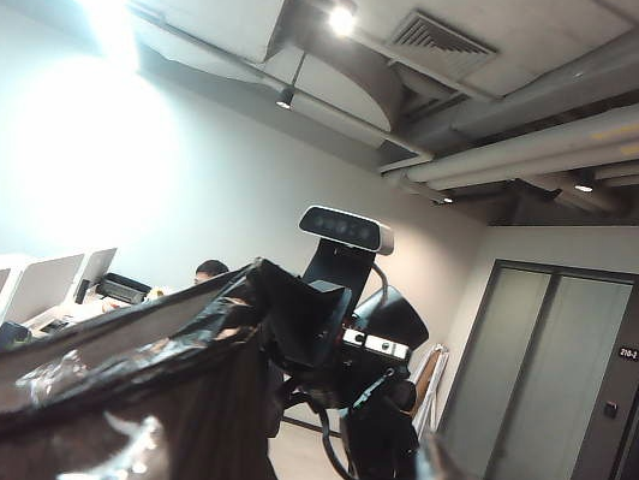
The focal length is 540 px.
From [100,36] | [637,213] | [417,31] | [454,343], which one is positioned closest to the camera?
[417,31]

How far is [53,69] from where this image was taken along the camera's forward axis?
4.38 metres

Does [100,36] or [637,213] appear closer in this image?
[637,213]

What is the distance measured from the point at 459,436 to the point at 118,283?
3.17 metres

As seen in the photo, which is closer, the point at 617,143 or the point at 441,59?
the point at 617,143

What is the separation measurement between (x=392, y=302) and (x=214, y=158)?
14.616 feet

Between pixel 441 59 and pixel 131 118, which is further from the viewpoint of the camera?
pixel 131 118

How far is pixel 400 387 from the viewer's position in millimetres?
477

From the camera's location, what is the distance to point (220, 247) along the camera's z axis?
4694 millimetres

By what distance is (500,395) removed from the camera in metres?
4.57

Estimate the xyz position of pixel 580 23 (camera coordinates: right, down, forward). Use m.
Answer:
(1.358, -1.125, 2.773)

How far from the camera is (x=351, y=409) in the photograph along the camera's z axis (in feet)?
1.51

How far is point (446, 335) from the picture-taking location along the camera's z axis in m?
5.42

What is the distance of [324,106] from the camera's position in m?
4.32

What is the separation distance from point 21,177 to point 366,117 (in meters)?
2.72

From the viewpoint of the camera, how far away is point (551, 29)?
114.20 inches

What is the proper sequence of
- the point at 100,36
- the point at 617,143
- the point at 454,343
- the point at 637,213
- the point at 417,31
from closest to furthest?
the point at 617,143, the point at 417,31, the point at 637,213, the point at 100,36, the point at 454,343

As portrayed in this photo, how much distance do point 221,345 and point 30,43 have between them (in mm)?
4898

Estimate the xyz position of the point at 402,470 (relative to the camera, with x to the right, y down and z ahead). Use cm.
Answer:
(6.9, 19.0, 45.3)

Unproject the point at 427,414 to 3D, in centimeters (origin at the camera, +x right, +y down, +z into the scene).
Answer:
(104.2, 168.6, 528.5)

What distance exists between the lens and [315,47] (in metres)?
3.89

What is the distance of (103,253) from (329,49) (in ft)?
7.20

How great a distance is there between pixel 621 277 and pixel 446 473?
14.238 ft
